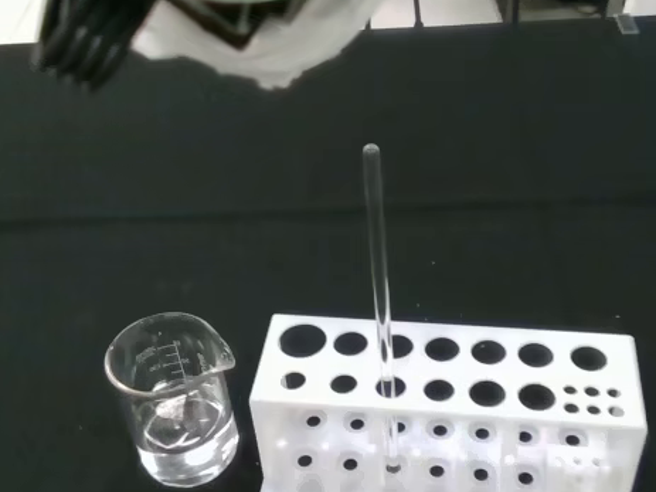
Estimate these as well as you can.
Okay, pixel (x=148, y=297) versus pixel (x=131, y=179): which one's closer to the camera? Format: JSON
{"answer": "pixel (x=148, y=297)"}

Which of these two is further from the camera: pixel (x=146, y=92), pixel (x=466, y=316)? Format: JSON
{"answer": "pixel (x=146, y=92)"}

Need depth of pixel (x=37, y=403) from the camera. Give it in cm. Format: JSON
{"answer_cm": 63.1}

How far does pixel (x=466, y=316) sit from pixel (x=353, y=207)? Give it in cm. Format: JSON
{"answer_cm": 16.4}

